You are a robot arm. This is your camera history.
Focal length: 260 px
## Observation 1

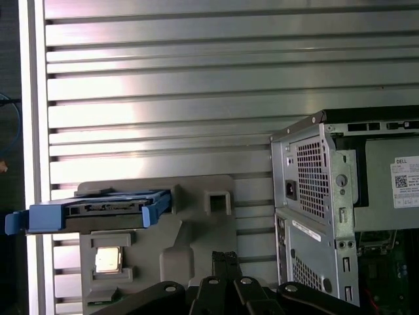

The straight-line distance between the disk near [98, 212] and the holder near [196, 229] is 174 mm.
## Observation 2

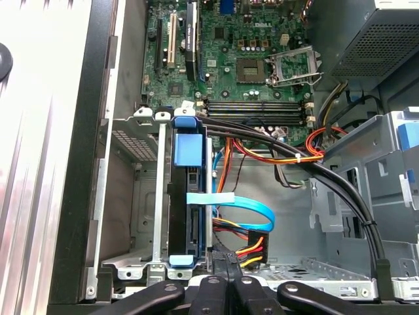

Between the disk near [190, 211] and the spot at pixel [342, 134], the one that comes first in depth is the disk near [190, 211].
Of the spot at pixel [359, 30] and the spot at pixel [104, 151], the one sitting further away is the spot at pixel [359, 30].
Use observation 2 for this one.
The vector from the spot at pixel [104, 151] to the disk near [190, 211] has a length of 79 mm.
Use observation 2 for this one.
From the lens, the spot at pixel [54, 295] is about 164 mm away.
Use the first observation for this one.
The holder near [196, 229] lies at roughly 361 mm from the camera.
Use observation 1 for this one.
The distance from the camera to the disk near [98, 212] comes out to 212 mm.
